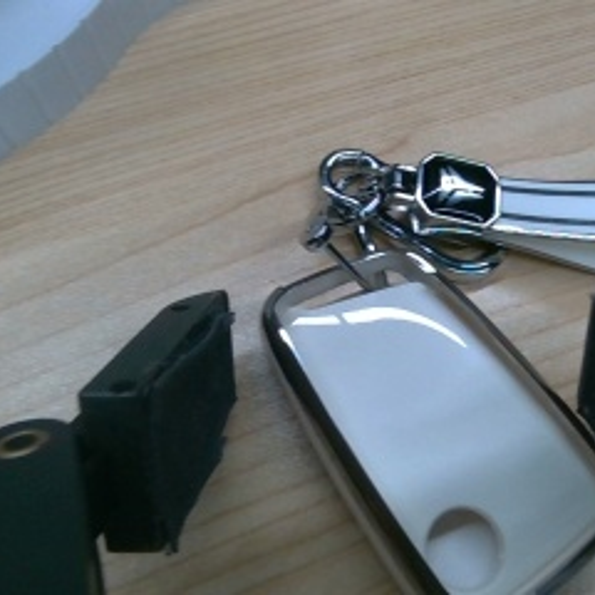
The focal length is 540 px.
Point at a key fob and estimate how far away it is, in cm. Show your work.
Pixel: (474, 479)
Edges: (337, 486), (529, 367)
Apparent span = √((529 - 337)² + (486 - 367)²) = 226 px
Actual span ≈ 4.0 cm
Distance from the camera = focal length · actual span / apparent span = 540 · 4.0 / 226 = 9.6 cm
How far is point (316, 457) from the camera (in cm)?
10.0
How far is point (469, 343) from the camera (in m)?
0.099
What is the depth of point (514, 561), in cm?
8.2
